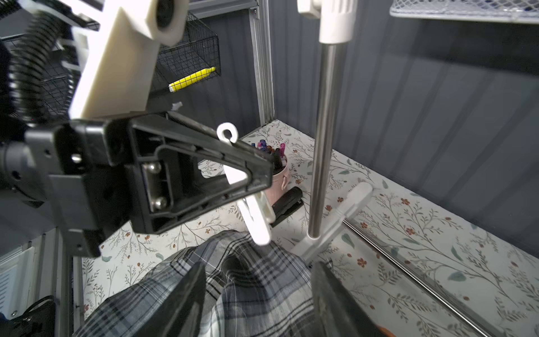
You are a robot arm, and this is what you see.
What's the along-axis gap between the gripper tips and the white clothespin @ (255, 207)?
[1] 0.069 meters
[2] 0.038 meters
[2] 0.038 meters
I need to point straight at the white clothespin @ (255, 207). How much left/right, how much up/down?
left by 0.005 meters, up by 0.009 meters
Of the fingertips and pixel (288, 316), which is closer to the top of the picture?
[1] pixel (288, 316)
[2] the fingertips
[2] the fingertips
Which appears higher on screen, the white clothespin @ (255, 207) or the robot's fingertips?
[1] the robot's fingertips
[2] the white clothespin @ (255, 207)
[2] the white clothespin @ (255, 207)
